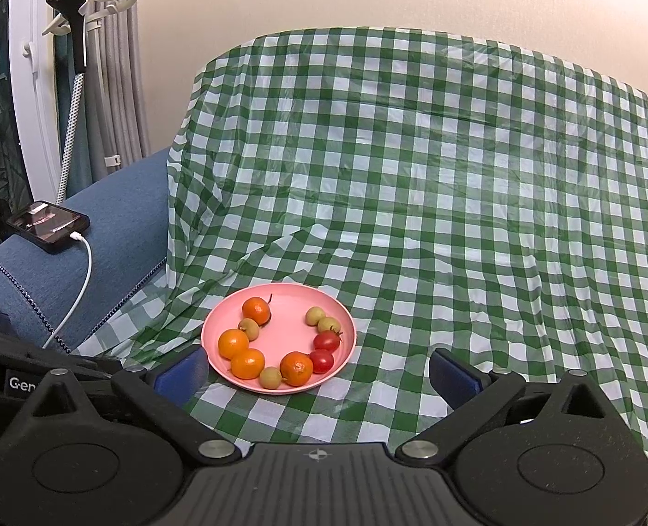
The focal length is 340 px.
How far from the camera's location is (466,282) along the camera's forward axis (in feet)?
1.805

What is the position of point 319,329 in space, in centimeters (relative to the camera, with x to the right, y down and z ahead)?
(-0.6, 8.8, 45.1)

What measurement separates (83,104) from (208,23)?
0.433 meters

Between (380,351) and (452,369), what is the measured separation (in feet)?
1.097

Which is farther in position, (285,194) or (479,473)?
(285,194)

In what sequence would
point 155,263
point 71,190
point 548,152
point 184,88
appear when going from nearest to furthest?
point 155,263, point 548,152, point 71,190, point 184,88

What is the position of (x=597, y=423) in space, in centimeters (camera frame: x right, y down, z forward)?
(6.1, 3.5, 5.2)

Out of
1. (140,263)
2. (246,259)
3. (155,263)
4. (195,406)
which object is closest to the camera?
(195,406)

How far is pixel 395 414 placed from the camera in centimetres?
34.8

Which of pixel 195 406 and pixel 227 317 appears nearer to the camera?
pixel 195 406

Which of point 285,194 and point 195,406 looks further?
point 285,194

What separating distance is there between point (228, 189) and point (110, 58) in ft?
2.124

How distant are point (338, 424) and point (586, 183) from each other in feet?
2.352

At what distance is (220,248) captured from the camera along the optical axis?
610mm

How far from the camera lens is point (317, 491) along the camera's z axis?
0.046 meters

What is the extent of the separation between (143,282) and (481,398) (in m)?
0.520

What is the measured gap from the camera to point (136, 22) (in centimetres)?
81.4

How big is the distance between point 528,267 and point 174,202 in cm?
64.6

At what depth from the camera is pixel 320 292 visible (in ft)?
1.622

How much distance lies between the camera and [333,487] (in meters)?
0.047

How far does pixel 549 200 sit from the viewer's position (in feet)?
2.027

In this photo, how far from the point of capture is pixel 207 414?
339mm

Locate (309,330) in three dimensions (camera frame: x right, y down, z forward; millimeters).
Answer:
(-20, 90, 459)
